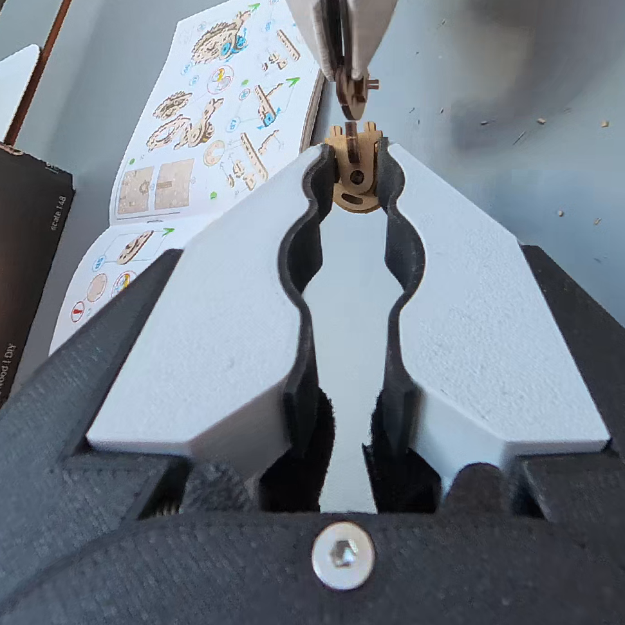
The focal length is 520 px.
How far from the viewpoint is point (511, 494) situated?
68 mm

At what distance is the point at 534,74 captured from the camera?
17.3 centimetres

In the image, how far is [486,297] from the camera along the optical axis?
8.4 centimetres

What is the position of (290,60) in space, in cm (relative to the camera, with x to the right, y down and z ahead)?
(-1.0, -13.4, 25.3)

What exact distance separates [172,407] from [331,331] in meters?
0.133

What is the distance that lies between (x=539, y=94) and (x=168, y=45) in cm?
26.7

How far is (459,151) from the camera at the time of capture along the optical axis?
18.6cm

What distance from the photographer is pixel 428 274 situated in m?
0.088

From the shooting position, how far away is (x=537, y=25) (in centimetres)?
17.6

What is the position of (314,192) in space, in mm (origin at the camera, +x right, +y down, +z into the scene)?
(1, -28, 114)

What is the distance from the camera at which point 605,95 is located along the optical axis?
15.7 centimetres

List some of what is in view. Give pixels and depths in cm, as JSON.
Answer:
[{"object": "disc", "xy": [352, 94], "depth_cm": 16.3}]

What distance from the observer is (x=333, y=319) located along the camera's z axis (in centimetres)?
20.5
